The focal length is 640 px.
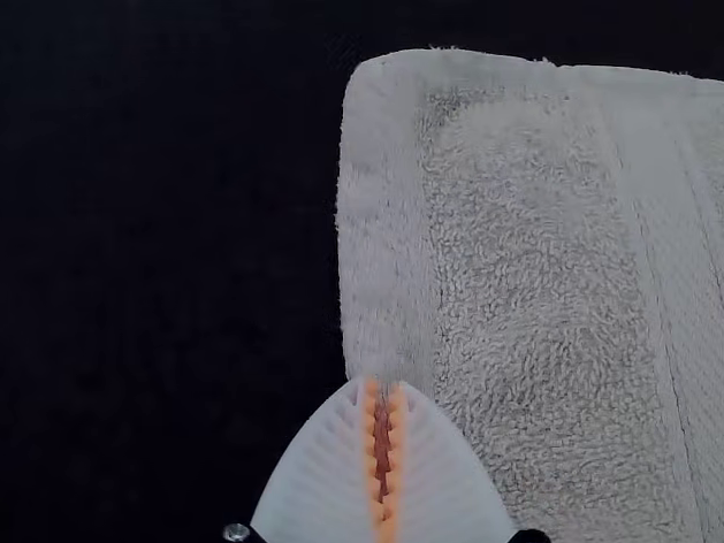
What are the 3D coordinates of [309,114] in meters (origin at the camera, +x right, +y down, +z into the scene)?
(-0.014, -0.041, 0.160)

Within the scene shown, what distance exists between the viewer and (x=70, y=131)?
0.166 meters

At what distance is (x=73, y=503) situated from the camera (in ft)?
0.382

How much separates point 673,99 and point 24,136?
197mm

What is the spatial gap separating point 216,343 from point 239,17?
109 millimetres

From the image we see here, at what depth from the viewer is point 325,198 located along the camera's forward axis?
146mm

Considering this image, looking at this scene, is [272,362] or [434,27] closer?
[272,362]

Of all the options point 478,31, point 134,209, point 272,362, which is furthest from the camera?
point 478,31

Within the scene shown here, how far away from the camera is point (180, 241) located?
14.5cm

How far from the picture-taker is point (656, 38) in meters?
0.171

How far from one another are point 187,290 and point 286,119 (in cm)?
5.3

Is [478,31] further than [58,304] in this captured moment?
Yes

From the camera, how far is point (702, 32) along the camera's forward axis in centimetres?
17.3

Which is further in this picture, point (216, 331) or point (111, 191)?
point (111, 191)

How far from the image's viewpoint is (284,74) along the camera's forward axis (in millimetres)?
169

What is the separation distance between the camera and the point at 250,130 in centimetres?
15.9

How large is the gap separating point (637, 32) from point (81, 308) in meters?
0.180

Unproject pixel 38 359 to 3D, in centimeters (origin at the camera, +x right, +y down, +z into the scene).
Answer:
(-7.8, 2.1, 13.2)

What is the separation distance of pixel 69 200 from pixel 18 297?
0.030 meters

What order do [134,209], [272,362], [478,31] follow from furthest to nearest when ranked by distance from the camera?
[478,31] → [134,209] → [272,362]

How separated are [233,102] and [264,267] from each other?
0.053 m

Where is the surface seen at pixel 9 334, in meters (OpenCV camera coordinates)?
(-0.090, 0.015, 0.136)

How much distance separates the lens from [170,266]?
5.58 inches
